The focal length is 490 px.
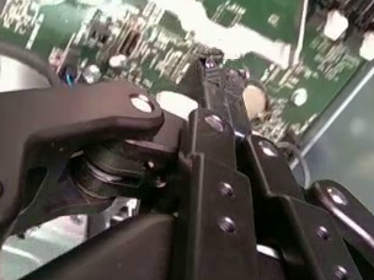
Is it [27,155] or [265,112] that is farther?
[265,112]

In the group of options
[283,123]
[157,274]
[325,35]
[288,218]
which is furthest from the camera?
[283,123]

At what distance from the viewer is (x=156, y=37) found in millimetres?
216

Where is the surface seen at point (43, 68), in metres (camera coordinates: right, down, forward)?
(-0.061, -0.031, 0.204)

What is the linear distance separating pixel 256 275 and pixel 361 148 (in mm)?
155

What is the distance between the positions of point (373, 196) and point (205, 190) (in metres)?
0.132

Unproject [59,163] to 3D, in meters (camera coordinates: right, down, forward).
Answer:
(-0.026, 0.005, 0.098)

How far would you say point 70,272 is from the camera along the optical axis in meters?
0.069

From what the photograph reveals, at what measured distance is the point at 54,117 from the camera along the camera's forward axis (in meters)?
0.093

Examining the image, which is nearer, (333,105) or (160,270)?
(160,270)

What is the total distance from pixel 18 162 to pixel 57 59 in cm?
14.9

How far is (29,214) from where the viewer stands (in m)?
0.097

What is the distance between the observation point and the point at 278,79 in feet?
0.766

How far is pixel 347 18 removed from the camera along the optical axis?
0.674ft

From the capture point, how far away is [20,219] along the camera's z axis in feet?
0.311

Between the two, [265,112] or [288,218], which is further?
[265,112]

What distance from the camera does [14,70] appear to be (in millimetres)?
234

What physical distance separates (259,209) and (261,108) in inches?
5.21

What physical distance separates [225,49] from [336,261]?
0.147 metres

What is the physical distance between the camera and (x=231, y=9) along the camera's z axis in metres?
0.211

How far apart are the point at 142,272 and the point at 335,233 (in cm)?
4.3

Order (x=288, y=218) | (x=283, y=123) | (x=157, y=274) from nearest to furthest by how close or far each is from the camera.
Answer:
(x=157, y=274)
(x=288, y=218)
(x=283, y=123)

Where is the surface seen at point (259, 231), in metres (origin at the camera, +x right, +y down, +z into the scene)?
(0.016, 0.020, 0.109)
